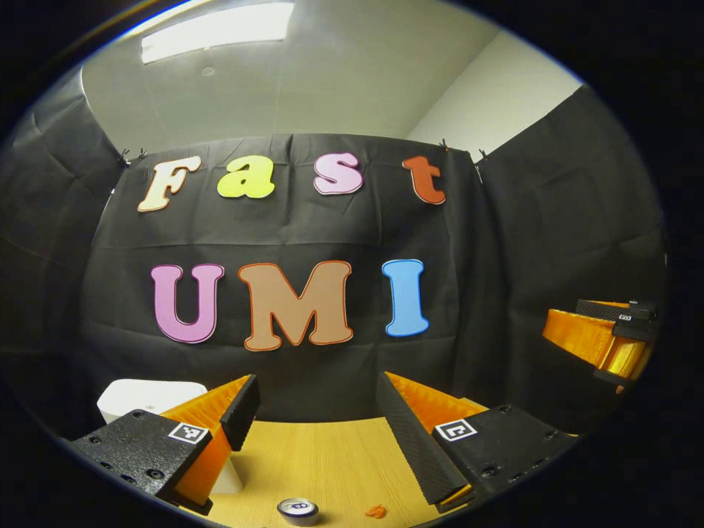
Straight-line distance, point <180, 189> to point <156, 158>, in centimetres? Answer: 38.5 centimetres
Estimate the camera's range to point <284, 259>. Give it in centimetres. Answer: 67.0 centimetres
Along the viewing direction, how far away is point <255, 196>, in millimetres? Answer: 728 millimetres
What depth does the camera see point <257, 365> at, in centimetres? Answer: 58.7 centimetres
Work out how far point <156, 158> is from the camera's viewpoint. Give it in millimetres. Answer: 716 millimetres
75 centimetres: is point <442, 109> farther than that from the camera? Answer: yes
